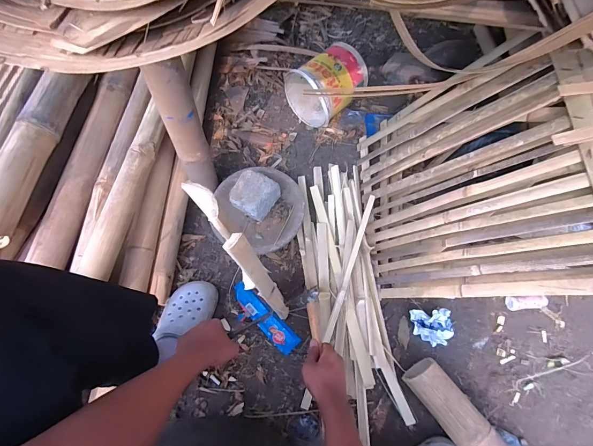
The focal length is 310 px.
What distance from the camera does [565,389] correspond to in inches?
28.01

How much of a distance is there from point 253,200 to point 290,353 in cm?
38.4

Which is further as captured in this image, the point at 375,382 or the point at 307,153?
the point at 307,153

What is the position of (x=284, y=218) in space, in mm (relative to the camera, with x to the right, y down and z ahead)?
(-33, -12, 848)

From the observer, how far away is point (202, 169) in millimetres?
758

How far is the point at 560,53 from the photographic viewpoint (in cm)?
54.7

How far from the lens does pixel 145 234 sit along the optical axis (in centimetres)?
77.1

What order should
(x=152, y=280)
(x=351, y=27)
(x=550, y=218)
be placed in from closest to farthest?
(x=550, y=218)
(x=152, y=280)
(x=351, y=27)

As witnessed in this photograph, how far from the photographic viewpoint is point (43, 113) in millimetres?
684

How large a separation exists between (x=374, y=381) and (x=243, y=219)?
1.649ft

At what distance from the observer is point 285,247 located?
85.0cm

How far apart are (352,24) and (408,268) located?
3.160ft

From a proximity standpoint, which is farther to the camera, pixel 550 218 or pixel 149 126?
pixel 149 126

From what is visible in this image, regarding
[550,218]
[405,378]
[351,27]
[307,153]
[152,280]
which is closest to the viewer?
[550,218]

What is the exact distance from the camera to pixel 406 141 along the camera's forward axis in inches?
32.16

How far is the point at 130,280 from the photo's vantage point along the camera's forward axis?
0.730 metres

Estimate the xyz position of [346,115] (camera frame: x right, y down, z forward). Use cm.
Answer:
(15.9, -34.3, 99.2)

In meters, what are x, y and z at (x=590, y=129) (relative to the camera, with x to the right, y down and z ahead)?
(0.267, -0.085, 0.280)

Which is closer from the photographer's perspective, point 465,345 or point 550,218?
point 550,218

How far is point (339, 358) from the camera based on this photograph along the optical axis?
1.902 feet

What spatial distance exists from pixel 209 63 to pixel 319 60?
37.0 centimetres

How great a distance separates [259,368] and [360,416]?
251 mm

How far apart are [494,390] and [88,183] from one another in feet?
3.467
